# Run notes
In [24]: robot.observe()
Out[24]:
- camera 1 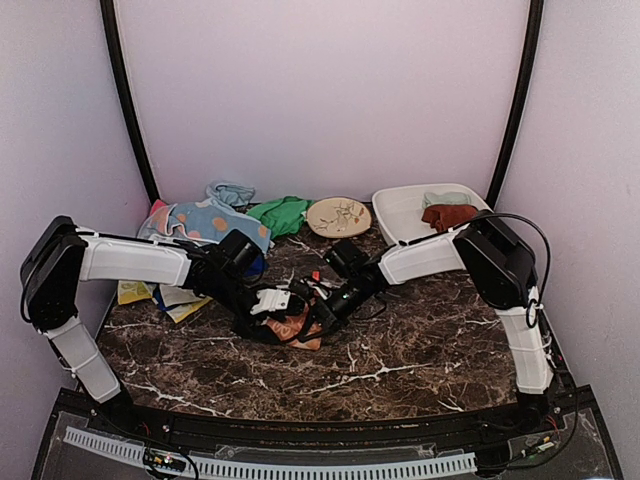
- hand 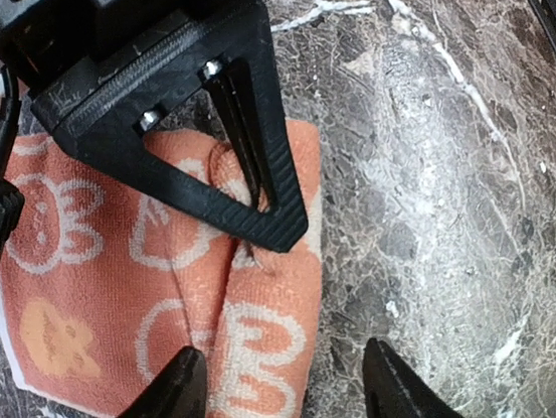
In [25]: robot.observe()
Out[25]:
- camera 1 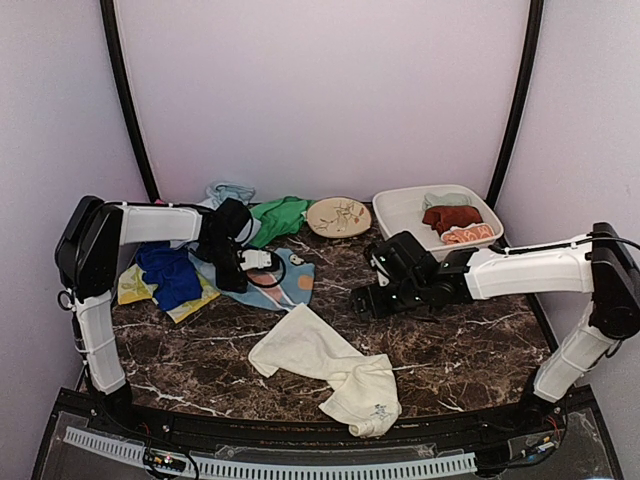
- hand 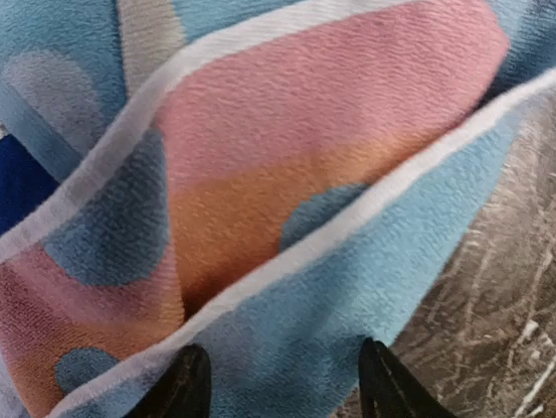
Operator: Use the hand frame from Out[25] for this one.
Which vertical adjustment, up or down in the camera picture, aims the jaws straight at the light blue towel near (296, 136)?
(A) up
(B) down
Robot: (A) up
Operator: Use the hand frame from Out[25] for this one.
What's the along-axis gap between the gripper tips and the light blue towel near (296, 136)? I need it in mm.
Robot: 14 millimeters
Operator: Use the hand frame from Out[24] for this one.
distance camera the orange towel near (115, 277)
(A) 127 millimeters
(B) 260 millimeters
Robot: (A) 127 millimeters
